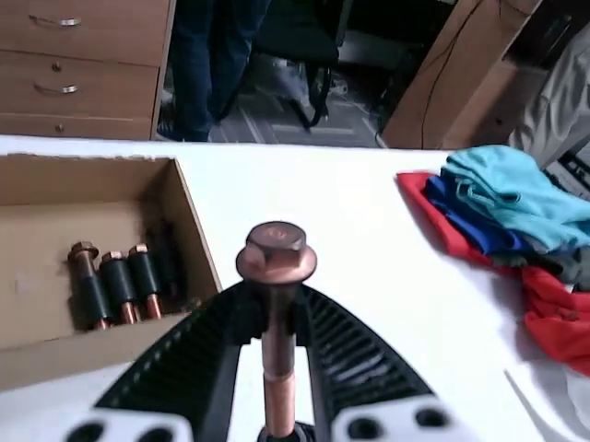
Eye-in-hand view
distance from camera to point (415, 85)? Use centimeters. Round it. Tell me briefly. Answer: Point (415, 85) appears at a camera distance of 202 cm.
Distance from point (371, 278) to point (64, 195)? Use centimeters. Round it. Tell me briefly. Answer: The actual distance between point (64, 195) and point (371, 278) is close to 28 cm.
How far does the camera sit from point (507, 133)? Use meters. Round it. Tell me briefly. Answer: From the viewpoint of this photo, point (507, 133) is 2.01 m away.
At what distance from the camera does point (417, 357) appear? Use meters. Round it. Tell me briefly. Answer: Measured from the camera, point (417, 357) is 0.36 m away.
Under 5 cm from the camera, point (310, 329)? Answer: no
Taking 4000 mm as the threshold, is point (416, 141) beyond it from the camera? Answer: no
